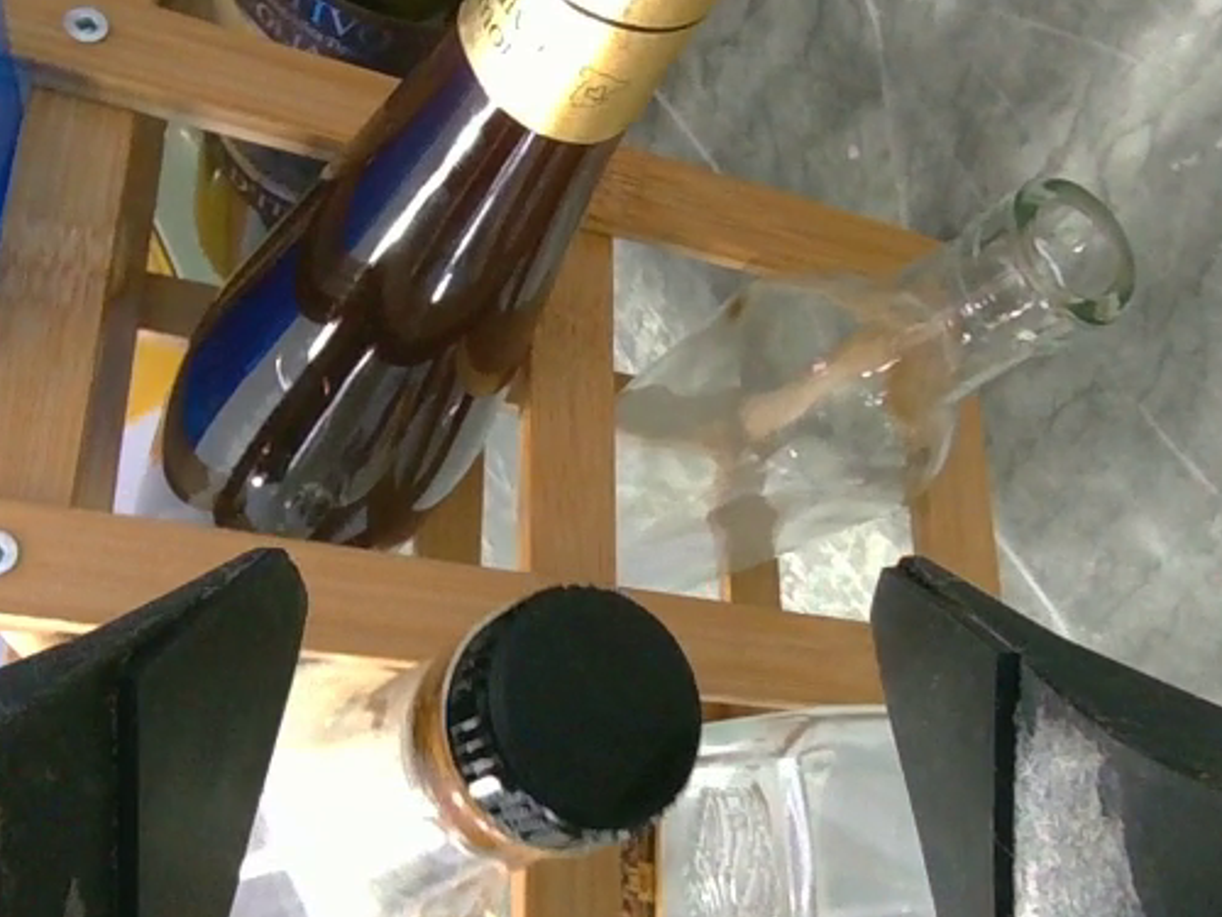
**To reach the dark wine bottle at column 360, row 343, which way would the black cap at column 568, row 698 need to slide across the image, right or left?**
Left

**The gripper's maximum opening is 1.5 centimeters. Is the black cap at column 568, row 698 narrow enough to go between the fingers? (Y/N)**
N

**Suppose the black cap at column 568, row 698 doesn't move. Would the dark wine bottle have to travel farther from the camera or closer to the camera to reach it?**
Closer

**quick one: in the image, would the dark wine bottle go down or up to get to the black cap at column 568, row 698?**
Down

